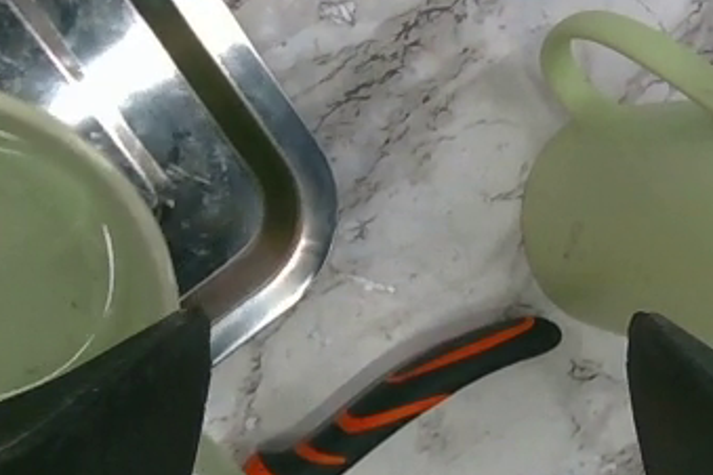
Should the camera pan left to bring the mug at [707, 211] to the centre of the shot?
No.
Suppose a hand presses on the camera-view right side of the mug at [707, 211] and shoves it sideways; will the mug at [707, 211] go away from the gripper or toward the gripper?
Toward the gripper.
